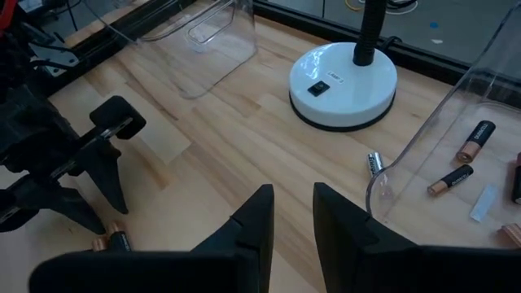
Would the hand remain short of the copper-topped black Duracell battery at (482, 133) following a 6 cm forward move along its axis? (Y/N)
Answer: Y
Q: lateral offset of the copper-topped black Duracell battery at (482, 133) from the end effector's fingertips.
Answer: The lateral shift required before the jaws line up with the copper-topped black Duracell battery at (482, 133) is 7.7 in right.
